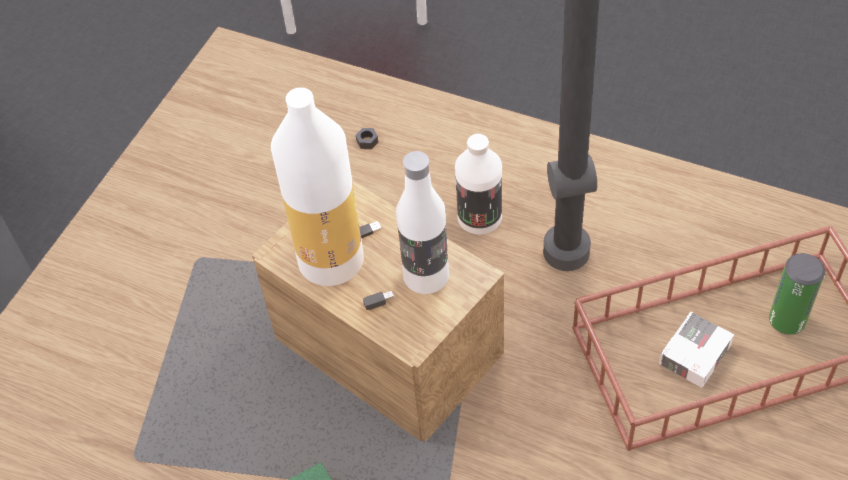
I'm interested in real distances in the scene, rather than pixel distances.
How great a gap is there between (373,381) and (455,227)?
1.145ft

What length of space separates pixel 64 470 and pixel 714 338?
3.028 feet

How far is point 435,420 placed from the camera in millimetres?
1650

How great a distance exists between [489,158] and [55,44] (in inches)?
84.68

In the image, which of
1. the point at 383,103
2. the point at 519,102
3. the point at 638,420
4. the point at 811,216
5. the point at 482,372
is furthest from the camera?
the point at 519,102

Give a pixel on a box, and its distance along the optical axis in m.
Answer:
(696, 349), 1.694 m

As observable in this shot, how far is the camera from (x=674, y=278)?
172.4 centimetres

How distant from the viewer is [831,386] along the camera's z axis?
167.1 cm

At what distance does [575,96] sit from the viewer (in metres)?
1.539

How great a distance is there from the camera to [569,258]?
1.792 metres

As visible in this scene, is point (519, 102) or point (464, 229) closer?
point (464, 229)

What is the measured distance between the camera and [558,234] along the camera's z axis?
1.777 m

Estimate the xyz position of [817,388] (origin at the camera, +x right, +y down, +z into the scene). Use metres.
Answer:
(0.543, 0.205, 1.668)

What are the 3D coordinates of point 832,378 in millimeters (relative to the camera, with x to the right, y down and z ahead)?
(571, 193, 1688)

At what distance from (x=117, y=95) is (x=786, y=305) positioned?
7.321ft

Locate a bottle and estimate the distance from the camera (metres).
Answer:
(317, 192), 1.426 metres

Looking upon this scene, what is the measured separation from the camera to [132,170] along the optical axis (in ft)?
6.507

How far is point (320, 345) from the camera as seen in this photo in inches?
65.66

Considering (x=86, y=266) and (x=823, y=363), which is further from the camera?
(x=86, y=266)
